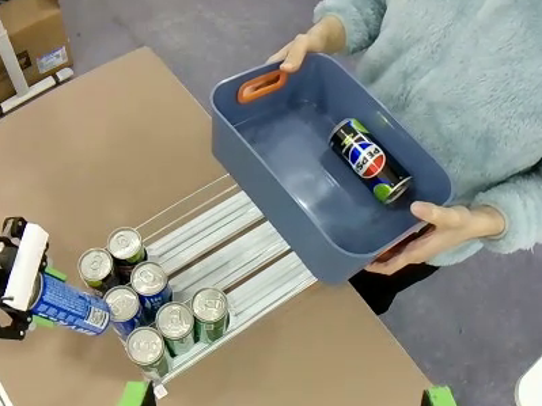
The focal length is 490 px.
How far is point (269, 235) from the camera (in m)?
0.863
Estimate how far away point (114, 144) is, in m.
0.909
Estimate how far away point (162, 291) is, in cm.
67.4
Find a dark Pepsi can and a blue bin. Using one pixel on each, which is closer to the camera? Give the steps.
Dark Pepsi can: pixel (127, 317), depth ≈ 64.1 cm
Blue bin: pixel (272, 136), depth ≈ 70.9 cm
Depths: 64.1 < 70.9
Closer: dark Pepsi can
